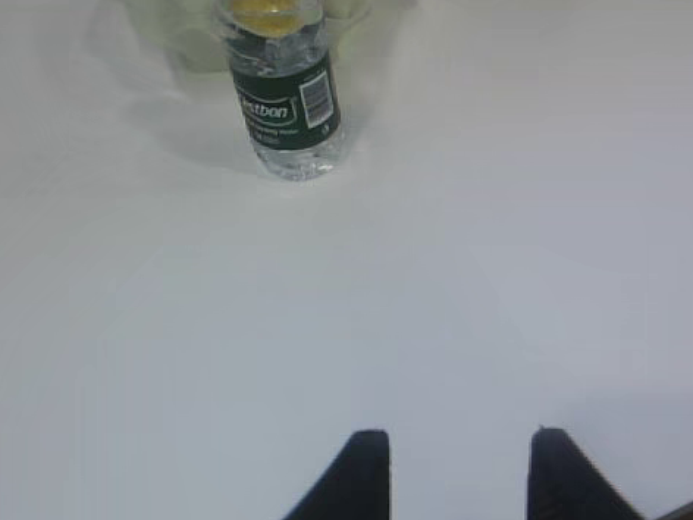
> sideways + vertical offset from gripper axis to the bottle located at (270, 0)
[m]
left by 0.094 meters; up by 0.079 meters
> Depth reading at the bottle in m?
0.375 meters
